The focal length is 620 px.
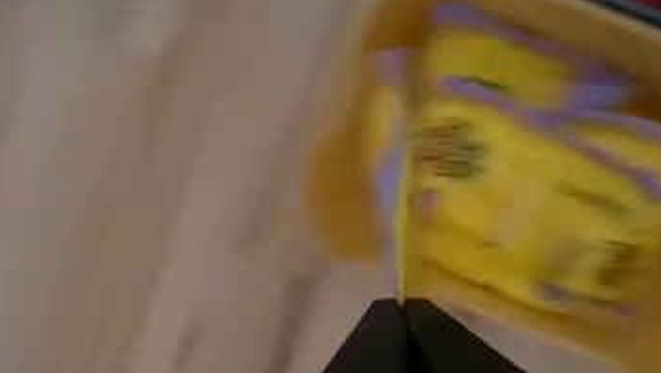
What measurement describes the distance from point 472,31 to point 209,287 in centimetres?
14.9

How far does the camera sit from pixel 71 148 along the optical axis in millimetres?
271

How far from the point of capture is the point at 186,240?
267 mm

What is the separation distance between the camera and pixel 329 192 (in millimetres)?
208

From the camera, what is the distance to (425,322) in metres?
0.092

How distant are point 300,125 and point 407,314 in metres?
0.173

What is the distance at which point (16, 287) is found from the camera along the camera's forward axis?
10.79 inches

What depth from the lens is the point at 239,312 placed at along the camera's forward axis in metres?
0.264

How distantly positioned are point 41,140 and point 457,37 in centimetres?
18.2

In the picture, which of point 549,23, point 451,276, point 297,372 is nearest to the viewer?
point 549,23

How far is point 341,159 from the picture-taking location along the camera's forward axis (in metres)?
0.211

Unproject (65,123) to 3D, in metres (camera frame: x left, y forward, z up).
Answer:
(0.115, 0.272, 0.027)

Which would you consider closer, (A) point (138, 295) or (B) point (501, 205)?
(B) point (501, 205)

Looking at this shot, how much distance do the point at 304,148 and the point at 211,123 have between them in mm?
42

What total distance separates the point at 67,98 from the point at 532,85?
192 mm

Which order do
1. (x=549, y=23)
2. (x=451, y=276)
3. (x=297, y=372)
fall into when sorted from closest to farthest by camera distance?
(x=549, y=23) < (x=451, y=276) < (x=297, y=372)

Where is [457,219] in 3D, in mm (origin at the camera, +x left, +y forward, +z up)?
(-45, 220, -12)

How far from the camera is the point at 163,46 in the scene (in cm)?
26.8

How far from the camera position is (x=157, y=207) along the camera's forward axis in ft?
0.879

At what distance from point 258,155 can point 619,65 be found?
14.2 centimetres

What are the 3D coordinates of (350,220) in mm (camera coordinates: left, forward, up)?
(-7, 213, -12)

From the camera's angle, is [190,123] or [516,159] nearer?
[516,159]

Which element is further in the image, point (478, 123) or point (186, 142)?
point (186, 142)
